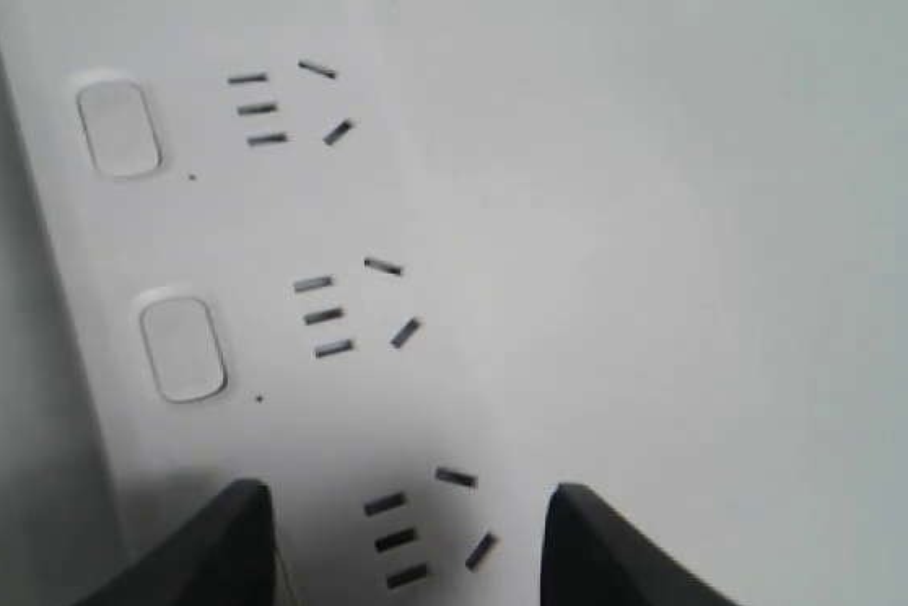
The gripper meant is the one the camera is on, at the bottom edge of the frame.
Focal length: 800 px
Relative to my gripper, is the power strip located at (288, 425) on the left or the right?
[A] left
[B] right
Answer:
[A]
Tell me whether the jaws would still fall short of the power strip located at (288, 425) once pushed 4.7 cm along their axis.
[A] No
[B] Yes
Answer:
[A]
